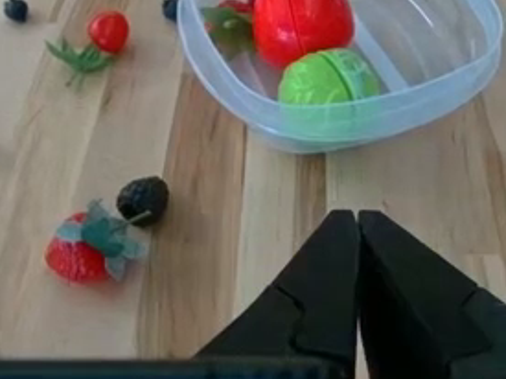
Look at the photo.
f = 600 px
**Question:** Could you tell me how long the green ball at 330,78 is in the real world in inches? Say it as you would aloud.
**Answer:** two inches

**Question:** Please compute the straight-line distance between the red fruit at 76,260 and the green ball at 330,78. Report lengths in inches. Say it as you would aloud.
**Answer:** six inches

